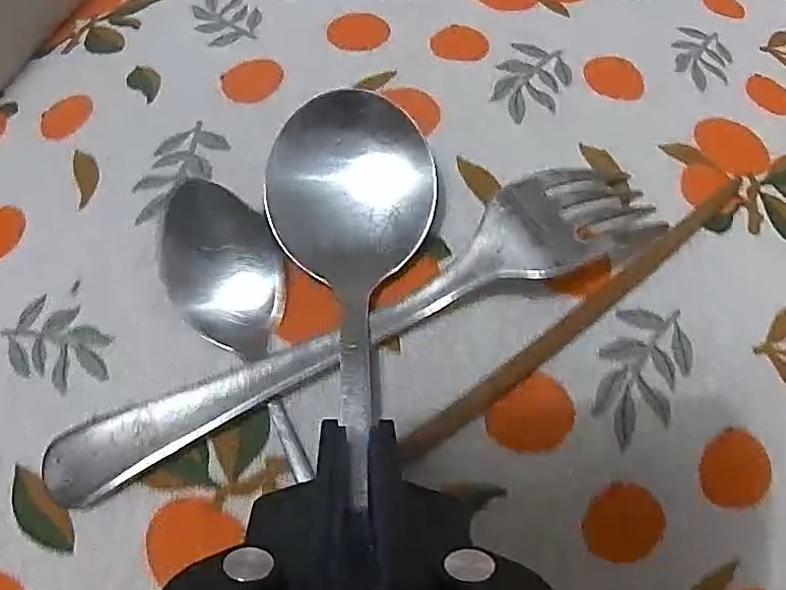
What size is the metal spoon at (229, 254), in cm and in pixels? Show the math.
Physical size: about 3.5 cm
Edges: (190, 325), (254, 210)
Size in pixels = sqrt((254 - 190)^2 + (325 - 210)^2) = 132 px
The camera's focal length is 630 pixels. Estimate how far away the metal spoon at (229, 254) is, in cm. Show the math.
Depth = focal length * physical size / size in pixels = 630 * 3.5 / 132 = 16.7 cm
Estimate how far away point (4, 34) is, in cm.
19.7
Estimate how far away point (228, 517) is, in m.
0.132
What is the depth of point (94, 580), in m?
0.126
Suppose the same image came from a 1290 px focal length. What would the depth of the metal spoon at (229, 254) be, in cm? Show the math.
Depth = focal length * physical size / size in pixels = 1290 * 3.5 / 132 = 34.2 cm
